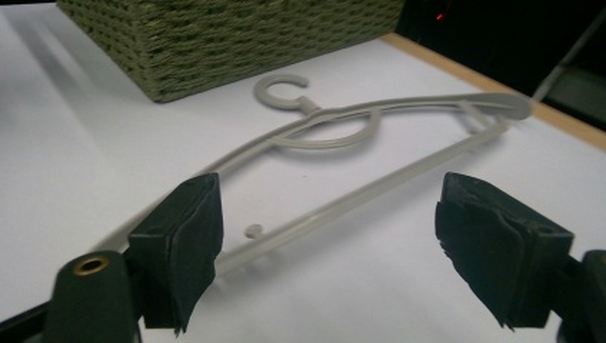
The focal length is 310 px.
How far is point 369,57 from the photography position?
405 mm

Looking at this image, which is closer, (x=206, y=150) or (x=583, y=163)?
(x=206, y=150)

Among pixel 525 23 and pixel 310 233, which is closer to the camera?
pixel 310 233

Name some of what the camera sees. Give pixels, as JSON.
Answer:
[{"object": "hanger", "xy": [309, 107]}]

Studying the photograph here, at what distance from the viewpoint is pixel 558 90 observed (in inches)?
51.72

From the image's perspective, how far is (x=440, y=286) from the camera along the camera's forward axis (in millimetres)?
188

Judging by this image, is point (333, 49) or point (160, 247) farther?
point (333, 49)

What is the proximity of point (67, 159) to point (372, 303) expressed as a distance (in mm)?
224

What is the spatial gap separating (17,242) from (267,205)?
141 millimetres

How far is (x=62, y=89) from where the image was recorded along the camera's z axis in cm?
27.0

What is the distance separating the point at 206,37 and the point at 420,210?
0.746ft

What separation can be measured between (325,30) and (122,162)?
0.872 ft

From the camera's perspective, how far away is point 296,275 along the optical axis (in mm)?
180

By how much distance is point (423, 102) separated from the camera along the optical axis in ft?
1.081

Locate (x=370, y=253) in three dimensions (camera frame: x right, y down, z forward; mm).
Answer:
(43, 52, 197)

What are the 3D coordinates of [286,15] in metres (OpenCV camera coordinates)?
(-0.016, -0.159, 0.314)

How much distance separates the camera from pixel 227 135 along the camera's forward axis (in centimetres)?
25.9

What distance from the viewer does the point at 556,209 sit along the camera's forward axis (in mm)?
250
